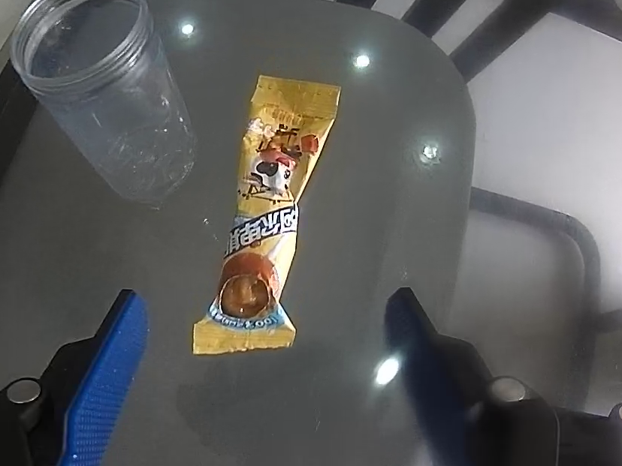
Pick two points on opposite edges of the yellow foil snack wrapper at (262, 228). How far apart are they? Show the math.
Real span ≈ 12.5 cm
Opposite edges: (240, 350), (291, 80)
Span in the image = √((291 - 240)² + (350 - 80)²) = 275 px
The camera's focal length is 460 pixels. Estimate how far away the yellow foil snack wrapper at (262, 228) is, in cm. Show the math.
Distance from the camera = focal length × real span / span in the image = 460 × 12.5 / 275 = 20.9 cm
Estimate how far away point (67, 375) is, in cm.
8.6
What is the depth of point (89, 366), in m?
0.088
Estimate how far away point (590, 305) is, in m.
0.589
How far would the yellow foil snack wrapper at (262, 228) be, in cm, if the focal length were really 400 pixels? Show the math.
Distance from the camera = focal length × real span / span in the image = 400 × 12.5 / 275 = 18.2 cm
